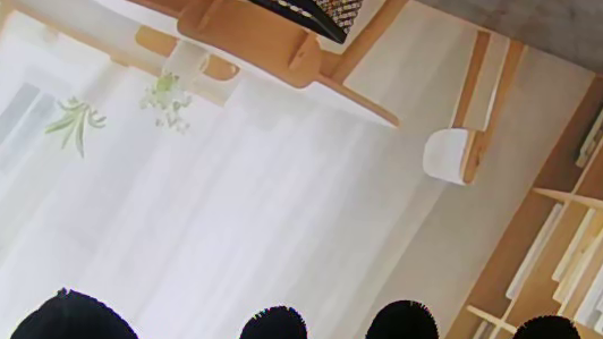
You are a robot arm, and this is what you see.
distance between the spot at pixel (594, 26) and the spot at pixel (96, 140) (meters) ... 0.47
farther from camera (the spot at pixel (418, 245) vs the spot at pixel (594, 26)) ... spot at pixel (418, 245)
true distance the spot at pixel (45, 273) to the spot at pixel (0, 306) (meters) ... 0.06
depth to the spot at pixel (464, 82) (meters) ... 0.55
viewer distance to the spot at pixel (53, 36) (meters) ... 0.75
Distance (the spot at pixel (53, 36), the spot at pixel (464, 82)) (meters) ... 0.46
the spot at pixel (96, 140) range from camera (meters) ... 0.66
